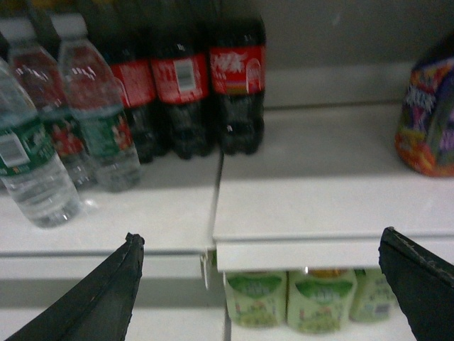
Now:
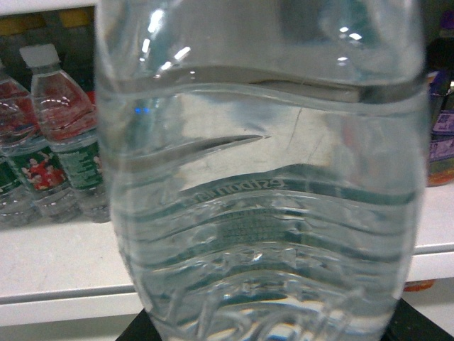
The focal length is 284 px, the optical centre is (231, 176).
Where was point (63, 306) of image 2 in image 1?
[74, 265]
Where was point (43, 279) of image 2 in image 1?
[58, 239]
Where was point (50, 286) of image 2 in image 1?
[64, 246]
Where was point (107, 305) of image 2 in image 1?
hidden
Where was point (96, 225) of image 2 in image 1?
[110, 196]
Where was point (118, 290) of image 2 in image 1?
hidden
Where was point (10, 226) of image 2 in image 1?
hidden
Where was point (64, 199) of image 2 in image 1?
[82, 168]
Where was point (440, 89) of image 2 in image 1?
out of view
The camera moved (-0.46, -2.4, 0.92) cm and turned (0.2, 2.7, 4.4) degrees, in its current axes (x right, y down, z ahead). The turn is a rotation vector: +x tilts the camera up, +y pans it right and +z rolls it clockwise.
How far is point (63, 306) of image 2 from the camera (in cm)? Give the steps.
Same point in image 1: (74, 265)
Lens distortion: small
With the camera's turn undone = (74, 265) rotated by (-0.2, -2.7, -4.4) degrees = (63, 281)
Parallax in y = 281 - 306 = -25 px
Pixels from centre = 281 - 176 = 105 px
Depth = (focal length * move down - pixels from centre * move ahead) / parallax = (284 * (-2.4) - 105 * 0.92) / (-25) = (-681.6 - 96.6) / (-25) = -778.2 / (-25) = 31.1 cm
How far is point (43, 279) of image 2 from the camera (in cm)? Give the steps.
Same point in image 1: (58, 239)
Lens distortion: small
With the camera's turn undone = (58, 239) rotated by (-0.2, -2.7, -4.4) degrees = (45, 256)
Parallax in y = 256 - 279 = -23 px
Pixels from centre = 256 - 176 = 80 px
Depth = (focal length * move down - pixels from centre * move ahead) / parallax = (284 * (-2.4) - 80 * 0.92) / (-23) = (-681.6 - 73.6) / (-23) = -755.2 / (-23) = 32.8 cm
